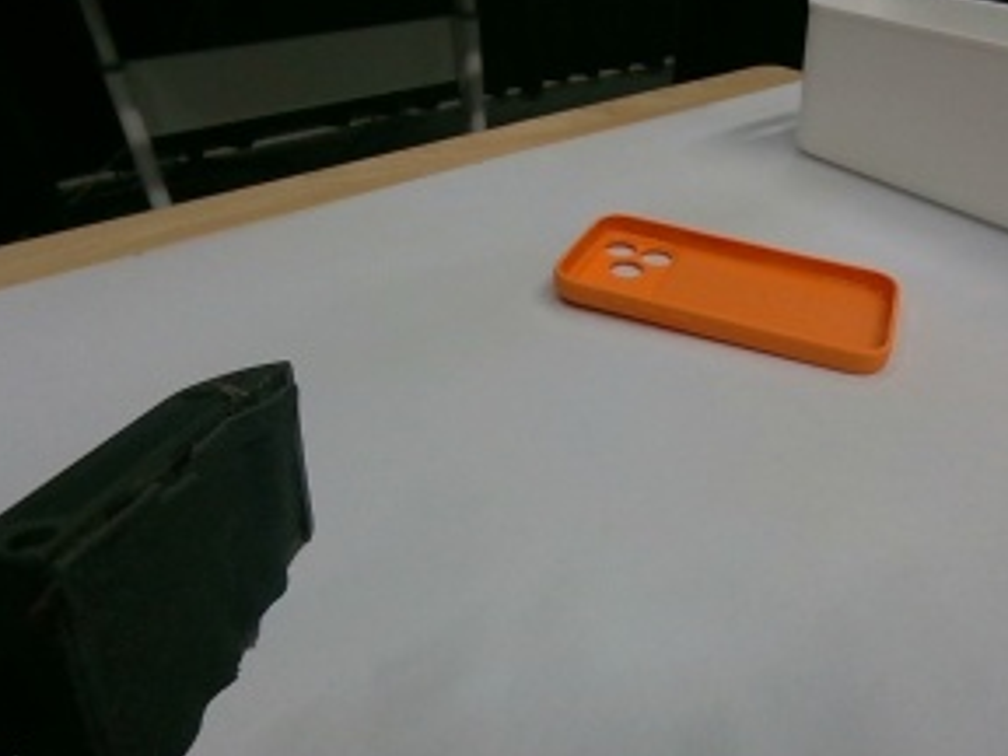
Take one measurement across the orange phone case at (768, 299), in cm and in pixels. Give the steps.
Physical span ≈ 15.5 cm
Opposite edges: (570, 254), (894, 328)
Span in the image = √((894 - 570)² + (328 - 254)²) = 332 px
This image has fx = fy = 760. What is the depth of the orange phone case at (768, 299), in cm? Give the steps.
Distance = focal length × physical span / span in the image = 760 × 15.5 / 332 = 35.5 cm
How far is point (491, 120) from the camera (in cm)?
238.0
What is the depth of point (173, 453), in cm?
6.9
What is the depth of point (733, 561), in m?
0.237
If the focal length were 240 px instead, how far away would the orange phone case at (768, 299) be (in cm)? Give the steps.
Distance = focal length × physical span / span in the image = 240 × 15.5 / 332 = 11.2 cm
